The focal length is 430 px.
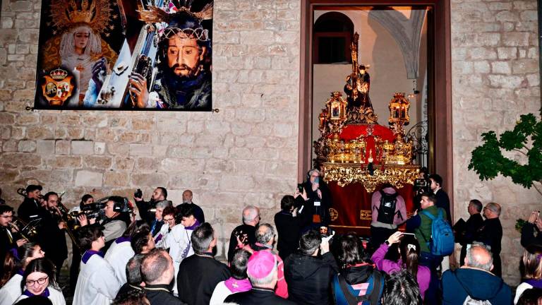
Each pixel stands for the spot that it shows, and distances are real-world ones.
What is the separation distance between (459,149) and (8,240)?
6940 mm

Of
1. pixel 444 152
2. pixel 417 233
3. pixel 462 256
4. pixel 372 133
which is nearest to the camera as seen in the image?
pixel 417 233

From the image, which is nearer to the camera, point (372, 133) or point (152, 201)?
point (152, 201)

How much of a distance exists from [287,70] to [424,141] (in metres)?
6.98

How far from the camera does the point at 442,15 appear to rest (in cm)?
809

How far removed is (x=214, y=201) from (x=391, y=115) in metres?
5.36

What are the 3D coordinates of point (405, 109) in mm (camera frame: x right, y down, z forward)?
(3418, -1086, 11016)

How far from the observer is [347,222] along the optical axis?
32.7 ft

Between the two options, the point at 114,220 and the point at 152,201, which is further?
the point at 152,201

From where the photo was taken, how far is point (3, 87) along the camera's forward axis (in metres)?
8.54

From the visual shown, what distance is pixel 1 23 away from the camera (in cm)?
864

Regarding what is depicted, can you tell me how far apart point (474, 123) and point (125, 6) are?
274 inches

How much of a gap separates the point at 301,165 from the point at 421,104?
7.92 meters

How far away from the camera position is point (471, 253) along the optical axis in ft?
10.6

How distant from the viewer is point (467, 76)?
25.5ft

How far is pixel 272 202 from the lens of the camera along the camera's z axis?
7.94m

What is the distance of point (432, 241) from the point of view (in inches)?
182

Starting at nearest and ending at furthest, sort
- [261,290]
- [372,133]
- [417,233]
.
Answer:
[261,290] → [417,233] → [372,133]

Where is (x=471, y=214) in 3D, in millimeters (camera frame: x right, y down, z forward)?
(2943, 916, 6352)

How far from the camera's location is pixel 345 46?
15.7 meters

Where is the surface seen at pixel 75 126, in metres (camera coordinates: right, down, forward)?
(-3.78, -0.51, 8.39)

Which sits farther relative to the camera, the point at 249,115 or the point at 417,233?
the point at 249,115

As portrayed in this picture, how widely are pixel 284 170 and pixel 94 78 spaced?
4.13 metres
